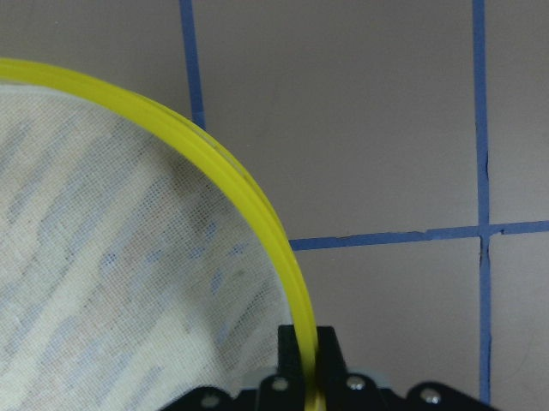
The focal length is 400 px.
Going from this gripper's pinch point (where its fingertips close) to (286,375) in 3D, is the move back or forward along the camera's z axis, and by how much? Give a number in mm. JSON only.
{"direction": "back", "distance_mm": 41}

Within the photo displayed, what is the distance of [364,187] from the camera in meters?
0.337

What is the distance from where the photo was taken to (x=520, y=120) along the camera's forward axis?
335 mm

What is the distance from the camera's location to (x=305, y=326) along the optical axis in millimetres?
137

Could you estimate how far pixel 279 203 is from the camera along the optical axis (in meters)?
0.338

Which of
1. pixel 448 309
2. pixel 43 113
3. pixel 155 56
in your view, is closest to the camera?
pixel 43 113

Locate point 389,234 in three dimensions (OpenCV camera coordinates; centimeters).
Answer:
(9.5, 2.7, 34.2)

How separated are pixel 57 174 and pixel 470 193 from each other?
313 mm

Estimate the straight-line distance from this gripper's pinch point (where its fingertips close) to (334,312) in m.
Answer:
0.197

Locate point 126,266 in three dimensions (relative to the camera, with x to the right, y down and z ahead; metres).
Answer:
(-0.063, 0.026, 0.162)

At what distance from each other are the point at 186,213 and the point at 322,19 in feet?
0.770

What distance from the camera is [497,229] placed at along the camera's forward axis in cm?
34.7

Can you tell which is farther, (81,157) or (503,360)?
(503,360)

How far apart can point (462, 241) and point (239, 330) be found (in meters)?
0.255

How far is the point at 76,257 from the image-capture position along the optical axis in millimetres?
160

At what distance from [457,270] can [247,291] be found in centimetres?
25.5

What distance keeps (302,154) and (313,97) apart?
0.158ft

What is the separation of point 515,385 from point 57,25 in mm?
512

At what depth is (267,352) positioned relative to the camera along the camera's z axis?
0.163m

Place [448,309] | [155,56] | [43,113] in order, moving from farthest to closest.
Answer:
[448,309] → [155,56] → [43,113]

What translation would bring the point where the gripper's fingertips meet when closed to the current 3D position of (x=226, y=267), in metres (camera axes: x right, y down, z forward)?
(-0.033, -0.034, 0.003)

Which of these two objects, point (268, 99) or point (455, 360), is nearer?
point (268, 99)

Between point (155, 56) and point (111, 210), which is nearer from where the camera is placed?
point (111, 210)

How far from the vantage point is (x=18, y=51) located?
1.046 ft

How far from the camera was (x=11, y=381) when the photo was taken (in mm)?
165

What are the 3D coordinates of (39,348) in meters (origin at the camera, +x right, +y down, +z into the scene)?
(-0.100, 0.061, 0.165)

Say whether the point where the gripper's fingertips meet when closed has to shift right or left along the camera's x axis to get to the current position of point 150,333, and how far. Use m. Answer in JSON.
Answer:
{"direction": "left", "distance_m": 0.065}
